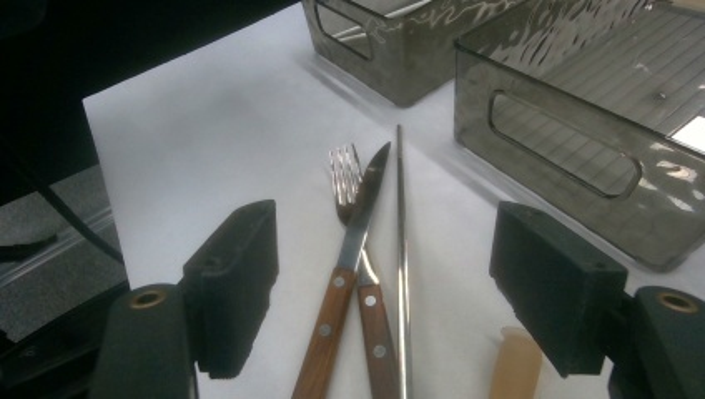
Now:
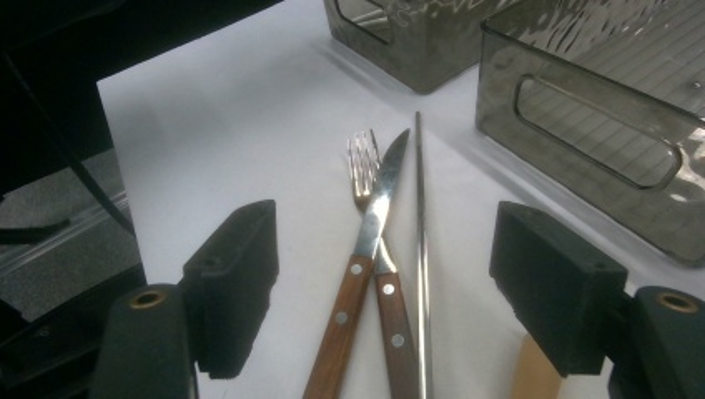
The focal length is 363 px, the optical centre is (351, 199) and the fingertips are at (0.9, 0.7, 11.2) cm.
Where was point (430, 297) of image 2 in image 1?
[410, 307]
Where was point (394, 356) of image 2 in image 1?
[376, 367]
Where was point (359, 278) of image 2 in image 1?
[342, 291]
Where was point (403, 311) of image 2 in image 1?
[384, 322]
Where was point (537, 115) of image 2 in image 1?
[511, 128]
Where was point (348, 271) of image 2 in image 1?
[331, 284]
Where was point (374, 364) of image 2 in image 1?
[357, 375]
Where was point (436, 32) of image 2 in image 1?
[414, 48]
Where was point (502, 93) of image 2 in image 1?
[477, 107]
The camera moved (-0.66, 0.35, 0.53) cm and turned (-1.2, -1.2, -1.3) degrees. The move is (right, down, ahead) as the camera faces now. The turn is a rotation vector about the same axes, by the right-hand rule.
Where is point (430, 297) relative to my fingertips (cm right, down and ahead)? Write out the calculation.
Same point in image 1: (410, 307)
Lens distortion: small
Corrected for the turn = (410, 307) rotated by (1.2, 1.2, 1.3) degrees = (415, 301)
Disparity in x = 415 − 430 = -15 px
Pixels from centre = 415 − 351 = 64 px
Depth = (focal length × move right − pixels from centre × move ahead) / disparity = (363 × (-0.66) − 64 × 0.53) / (-15) = (-239.58 − 33.92) / (-15) = -273.5 / (-15) = 18.2 cm
Right of the camera = (x − centre x) × depth / focal length = (430 − 351) × 18.2 / 363 = 4.0 cm
Down from the camera = (y − centre y) × depth / focal length = (297 − 199) × 18.2 / 363 = 4.9 cm
From the fingertips = (right, down, depth) − fingertips = (4.0, 4.9, 18.2) − (0.9, 0.7, 11.2) = (3.1, 4.2, 7.0) cm
Between the fingers? no
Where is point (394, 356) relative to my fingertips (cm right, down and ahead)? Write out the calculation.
Same point in image 1: (376, 367)
Lens distortion: small, but the parallax is too slight for a reliable depth
Depth ≈ 16.7 cm
Right of the camera = (x − centre x) × depth / focal length = (394 − 351) × 16.7 / 363 = 2.0 cm
Down from the camera = (y − centre y) × depth / focal length = (356 − 199) × 16.7 / 363 = 7.2 cm
From the fingertips = (right, down, depth) − fingertips = (2.0, 7.2, 16.7) − (0.9, 0.7, 11.2) = (1.1, 6.5, 5.5) cm
Between the fingers? no
